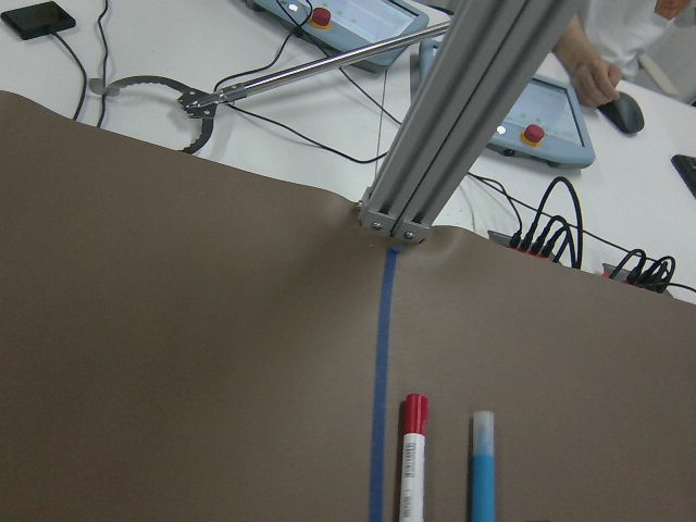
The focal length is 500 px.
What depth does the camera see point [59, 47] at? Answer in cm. That's 64.1 cm.
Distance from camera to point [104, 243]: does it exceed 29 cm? Yep.
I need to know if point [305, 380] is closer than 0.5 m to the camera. Yep.
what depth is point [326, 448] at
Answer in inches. Roughly 13.9 in.
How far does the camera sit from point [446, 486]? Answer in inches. Close to 14.4 in.
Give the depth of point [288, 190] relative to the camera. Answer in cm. 47.5 cm or so.
